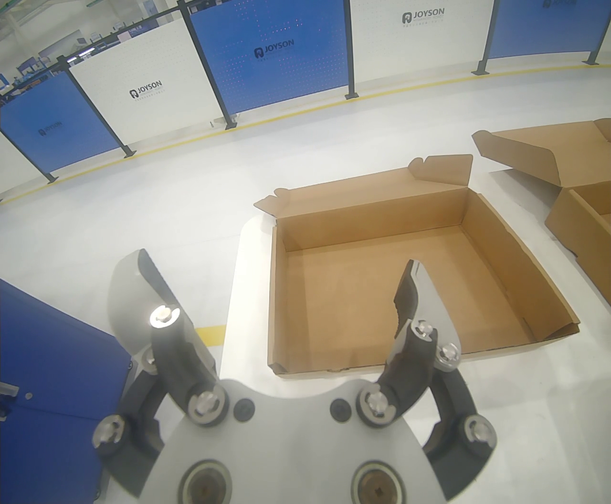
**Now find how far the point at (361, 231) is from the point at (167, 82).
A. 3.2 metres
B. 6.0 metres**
A

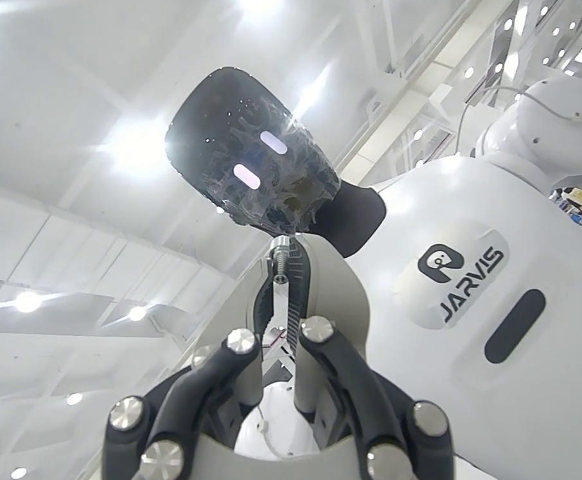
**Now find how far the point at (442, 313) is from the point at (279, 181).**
0.2 metres

